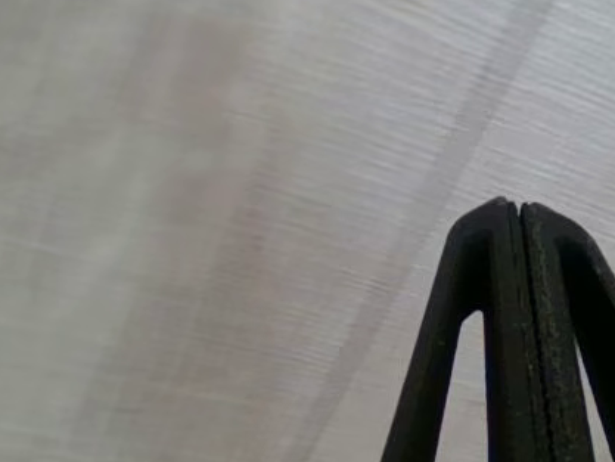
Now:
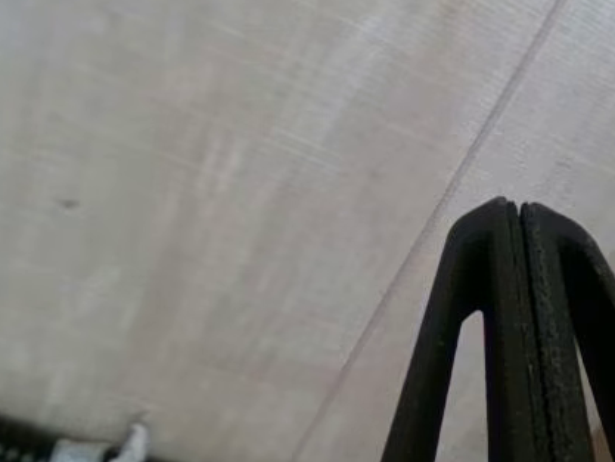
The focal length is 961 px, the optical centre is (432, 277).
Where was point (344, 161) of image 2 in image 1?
[115, 456]
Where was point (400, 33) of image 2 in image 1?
[168, 265]
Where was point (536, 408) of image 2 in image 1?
on the gripper
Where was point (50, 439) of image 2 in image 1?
out of view
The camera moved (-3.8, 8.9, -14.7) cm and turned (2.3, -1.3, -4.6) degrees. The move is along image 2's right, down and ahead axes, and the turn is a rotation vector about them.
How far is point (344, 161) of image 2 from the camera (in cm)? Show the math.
Same point in image 1: (115, 456)
Lens distortion: small
With the camera's turn undone = (115, 456) rotated by (-2.3, 1.3, 4.6) degrees = (122, 469)
Shift in y = 469 − 161 = 308 px
Pixels from centre = 469 − 277 = 192 px
Depth = (focal length × move down − pixels from centre × move ahead) / shift = (961 × 8.9 − 192 × (-14.7)) / 308 = (8552.9 − (-2822.4)) / 308 = 11375.3 / 308 = 36.9 cm
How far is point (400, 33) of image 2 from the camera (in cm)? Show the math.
Same point in image 1: (168, 265)
Lens distortion: small
With the camera's turn undone = (168, 265) rotated by (-2.3, 1.3, 4.6) degrees = (192, 283)
Shift in y = 283 − 33 = 250 px
Pixels from centre = 283 − 277 = 6 px
Depth = (focal length × move down − pixels from centre × move ahead) / shift = (961 × 8.9 − 6 × (-14.7)) / 250 = (8552.9 − (-88.2)) / 250 = 8641.1 / 250 = 34.6 cm
